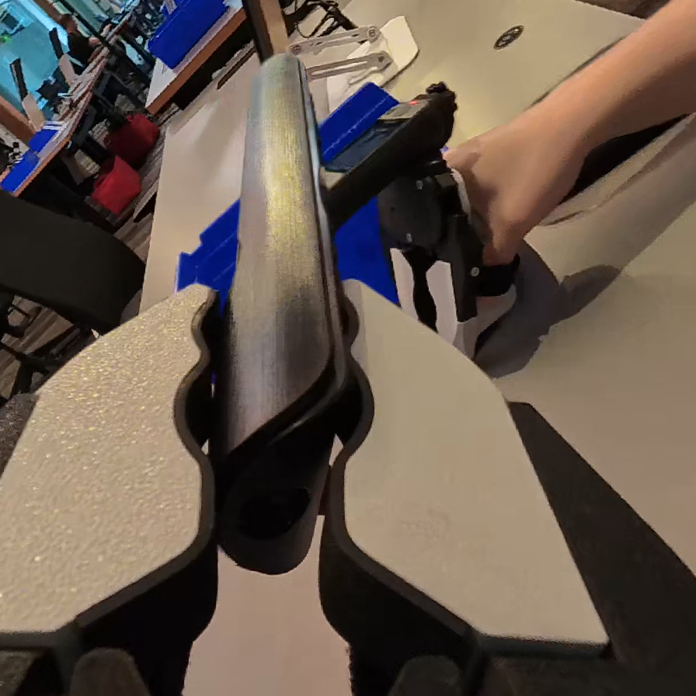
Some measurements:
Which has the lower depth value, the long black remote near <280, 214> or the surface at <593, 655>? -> the surface at <593, 655>
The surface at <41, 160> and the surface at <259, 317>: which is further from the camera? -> the surface at <41, 160>
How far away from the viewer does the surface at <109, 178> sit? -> around 442 centimeters
